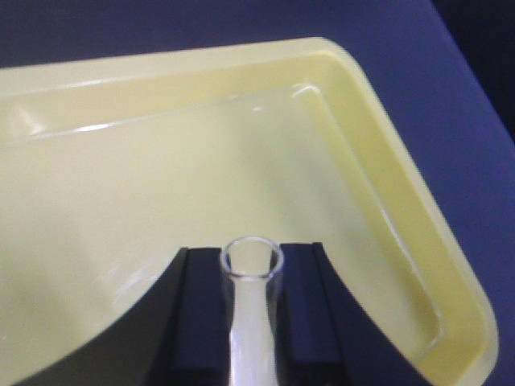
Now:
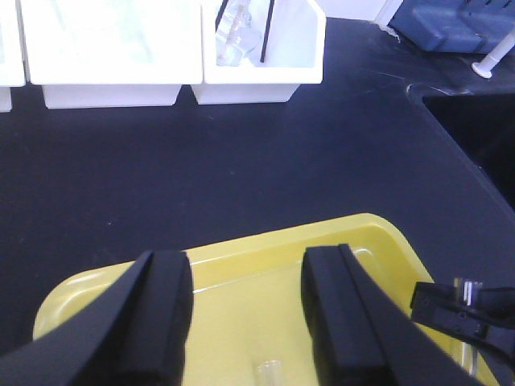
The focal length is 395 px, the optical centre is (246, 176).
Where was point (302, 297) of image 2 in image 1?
on the gripper
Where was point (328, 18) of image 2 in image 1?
out of view
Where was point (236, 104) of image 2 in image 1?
out of view
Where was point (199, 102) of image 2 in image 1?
out of view
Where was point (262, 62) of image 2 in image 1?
out of view
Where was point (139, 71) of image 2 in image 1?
out of view
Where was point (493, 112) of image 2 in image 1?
out of view
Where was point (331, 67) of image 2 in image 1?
out of view
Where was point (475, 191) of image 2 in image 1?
[434, 34]
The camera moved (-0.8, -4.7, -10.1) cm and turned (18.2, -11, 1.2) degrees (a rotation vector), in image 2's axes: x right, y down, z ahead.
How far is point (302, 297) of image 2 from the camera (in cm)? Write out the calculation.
Match in image 1: it moves with the camera, so can't triangulate
Estimated depth ≈ 11.4 cm
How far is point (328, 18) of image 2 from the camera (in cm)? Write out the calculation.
Match in image 1: out of view, so can't triangulate
Estimated depth ≈ 72.8 cm
